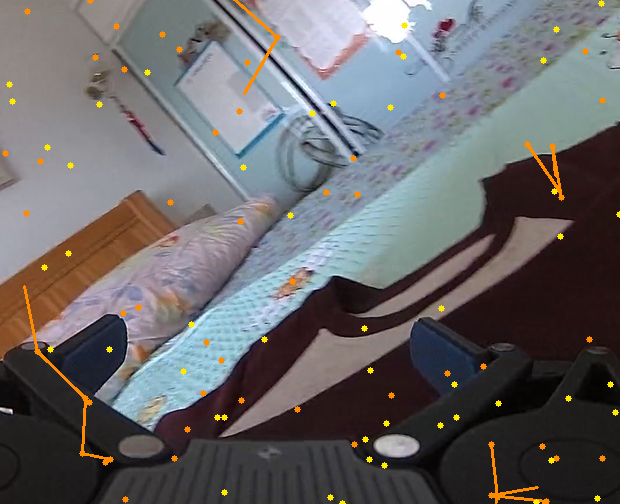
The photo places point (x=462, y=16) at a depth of one hundred eighty-one centimetres.
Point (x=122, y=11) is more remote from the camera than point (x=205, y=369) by one hundred seventy-three centimetres.
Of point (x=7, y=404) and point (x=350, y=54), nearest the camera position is point (x=7, y=404).
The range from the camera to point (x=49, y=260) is one hundred forty-three centimetres.
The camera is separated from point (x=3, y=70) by one hundred seventy-six centimetres.
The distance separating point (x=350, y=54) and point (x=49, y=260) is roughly one hundred seventy-four centimetres.
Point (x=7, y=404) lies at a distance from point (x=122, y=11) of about two hundred ninety-six centimetres.
